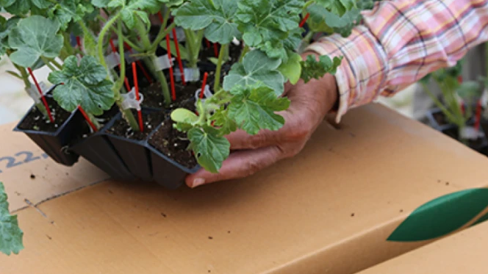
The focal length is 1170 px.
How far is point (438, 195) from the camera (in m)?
1.108
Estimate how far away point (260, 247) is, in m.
1.046
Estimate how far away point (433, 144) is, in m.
1.196
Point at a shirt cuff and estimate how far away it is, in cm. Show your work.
Pixel: (355, 67)
Opposite edges: (353, 29), (361, 104)
Apparent span = √((361 - 353)² + (104 - 29)²) = 75 px
Actual span ≈ 7.5 cm
Depth = focal length × actual span / apparent span = 1170 × 7.5 / 75 = 117.0 cm
